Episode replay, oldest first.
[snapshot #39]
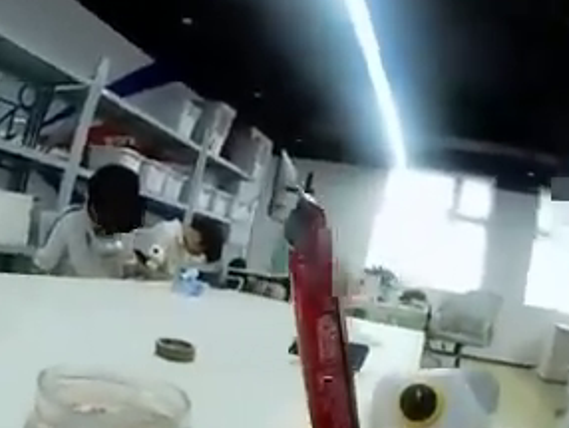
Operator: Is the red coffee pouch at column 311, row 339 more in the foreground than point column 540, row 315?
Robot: Yes.
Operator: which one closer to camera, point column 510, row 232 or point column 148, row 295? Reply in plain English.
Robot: Point column 148, row 295, I think.
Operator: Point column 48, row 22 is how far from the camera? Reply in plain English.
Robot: Maybe 255 cm.
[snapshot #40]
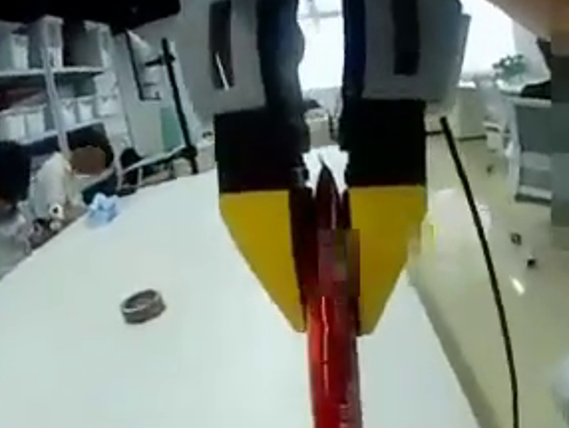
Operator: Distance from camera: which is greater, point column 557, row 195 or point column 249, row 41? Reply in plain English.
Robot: Point column 557, row 195 is farther.
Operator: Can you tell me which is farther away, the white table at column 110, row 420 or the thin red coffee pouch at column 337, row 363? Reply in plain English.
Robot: The more distant is the white table.
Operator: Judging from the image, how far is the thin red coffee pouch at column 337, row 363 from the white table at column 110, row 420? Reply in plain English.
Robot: That's roughly 45 cm.
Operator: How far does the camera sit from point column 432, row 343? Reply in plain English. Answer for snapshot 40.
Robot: Looks like 44 cm.
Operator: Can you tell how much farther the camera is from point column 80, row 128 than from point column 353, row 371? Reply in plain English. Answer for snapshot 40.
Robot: Point column 80, row 128 is 345 cm farther back.
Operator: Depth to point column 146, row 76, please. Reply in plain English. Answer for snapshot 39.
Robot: The camera is 372 cm from point column 146, row 76.
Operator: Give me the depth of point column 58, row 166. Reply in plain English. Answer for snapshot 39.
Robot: Its depth is about 238 cm.
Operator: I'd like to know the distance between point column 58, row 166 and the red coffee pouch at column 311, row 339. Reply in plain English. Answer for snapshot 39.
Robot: It comes to 271 cm.
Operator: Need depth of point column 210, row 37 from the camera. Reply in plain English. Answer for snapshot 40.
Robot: The camera is 11 cm from point column 210, row 37.
